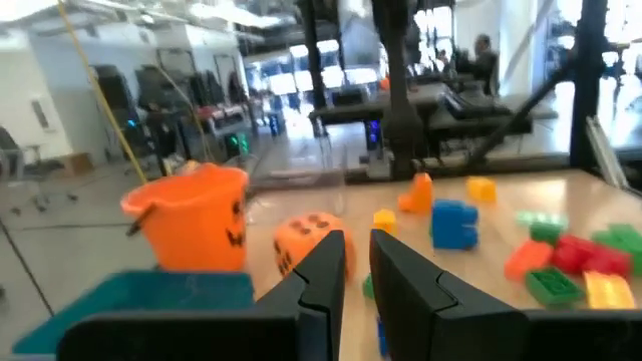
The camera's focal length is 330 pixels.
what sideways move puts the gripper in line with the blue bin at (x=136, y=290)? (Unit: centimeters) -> Left by 23.4 cm
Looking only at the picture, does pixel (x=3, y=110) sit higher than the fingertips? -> Yes
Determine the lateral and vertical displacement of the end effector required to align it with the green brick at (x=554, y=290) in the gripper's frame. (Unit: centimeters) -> Right by 21.4 cm, down by 14.9 cm
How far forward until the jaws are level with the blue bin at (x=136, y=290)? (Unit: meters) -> 0.221 m
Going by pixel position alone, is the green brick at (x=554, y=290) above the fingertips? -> No
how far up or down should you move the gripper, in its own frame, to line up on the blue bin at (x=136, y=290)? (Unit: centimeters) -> Down by 19.6 cm
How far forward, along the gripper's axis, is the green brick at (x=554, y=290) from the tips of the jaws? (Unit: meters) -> 0.163 m
